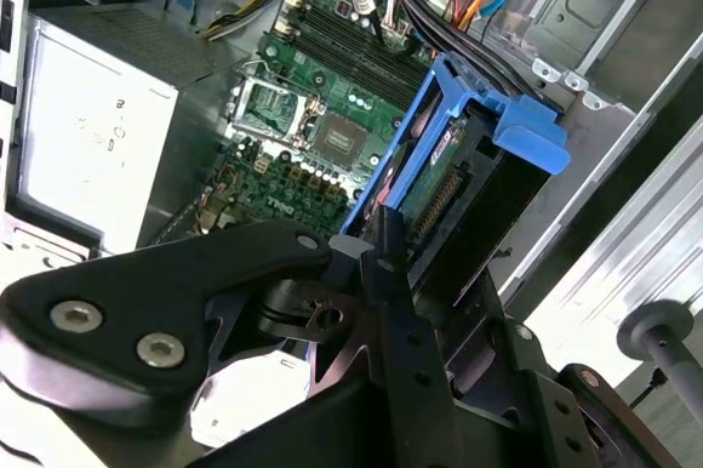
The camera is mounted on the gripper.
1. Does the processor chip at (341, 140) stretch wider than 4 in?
No
